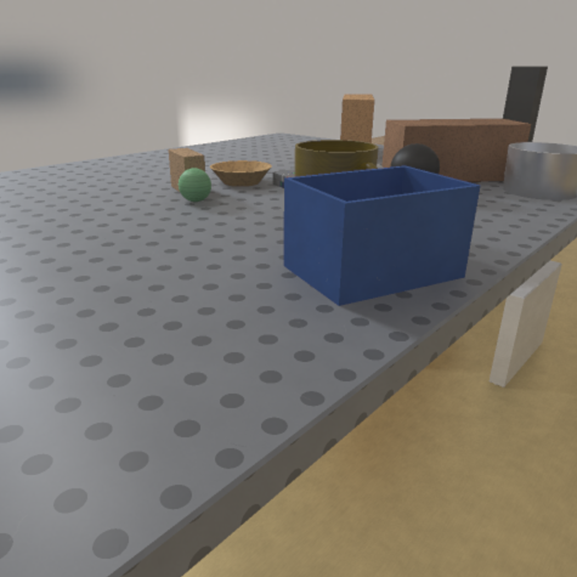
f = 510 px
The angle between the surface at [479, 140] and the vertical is 0°.
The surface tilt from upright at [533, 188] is 4°.
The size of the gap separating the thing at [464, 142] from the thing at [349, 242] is 28.6 cm.
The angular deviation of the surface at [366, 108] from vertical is 0°.
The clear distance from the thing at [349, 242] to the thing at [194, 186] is 23.4 cm.
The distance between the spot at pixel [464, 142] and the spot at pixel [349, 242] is 48.4 cm.
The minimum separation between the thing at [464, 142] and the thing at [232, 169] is 18.8 cm.
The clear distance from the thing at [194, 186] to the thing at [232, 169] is 5.8 cm.
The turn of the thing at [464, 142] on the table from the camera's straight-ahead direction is 81°.
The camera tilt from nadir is 66°.
